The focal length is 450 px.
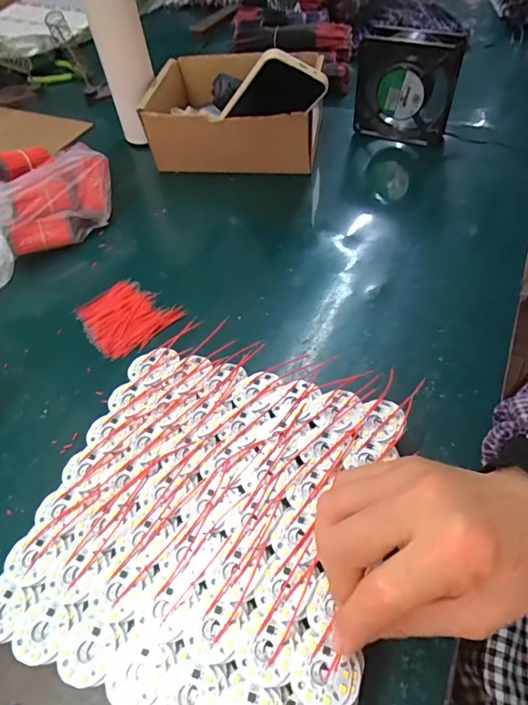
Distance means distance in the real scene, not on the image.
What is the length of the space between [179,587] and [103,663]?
0.052m

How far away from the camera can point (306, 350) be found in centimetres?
41.5

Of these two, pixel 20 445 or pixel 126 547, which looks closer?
pixel 126 547

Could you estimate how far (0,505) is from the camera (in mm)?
344

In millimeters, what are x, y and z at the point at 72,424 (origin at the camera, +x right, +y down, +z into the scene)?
(-163, 61, 386)

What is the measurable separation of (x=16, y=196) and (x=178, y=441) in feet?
1.144

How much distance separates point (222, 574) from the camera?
0.880 feet

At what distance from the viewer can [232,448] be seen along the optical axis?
0.320 meters

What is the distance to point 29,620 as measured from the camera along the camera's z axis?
0.262 metres

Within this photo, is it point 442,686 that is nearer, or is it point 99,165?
point 442,686

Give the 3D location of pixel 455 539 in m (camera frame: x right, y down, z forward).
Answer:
(0.078, 0.077, 0.186)

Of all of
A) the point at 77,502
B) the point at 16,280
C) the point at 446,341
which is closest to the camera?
the point at 77,502

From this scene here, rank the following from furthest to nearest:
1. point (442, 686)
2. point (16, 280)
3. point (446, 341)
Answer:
point (16, 280) → point (446, 341) → point (442, 686)

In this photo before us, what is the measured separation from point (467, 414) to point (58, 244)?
46.3 cm

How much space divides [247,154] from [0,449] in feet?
1.390

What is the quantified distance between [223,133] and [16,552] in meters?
0.474

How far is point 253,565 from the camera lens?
27.0 centimetres

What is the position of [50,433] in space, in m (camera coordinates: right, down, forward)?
(-0.180, 0.068, 0.383)

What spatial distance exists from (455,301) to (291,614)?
1.058ft

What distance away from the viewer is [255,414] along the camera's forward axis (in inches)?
13.24

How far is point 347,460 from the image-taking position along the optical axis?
1.008ft

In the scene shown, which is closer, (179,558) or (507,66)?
(179,558)

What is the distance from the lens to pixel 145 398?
0.354 m
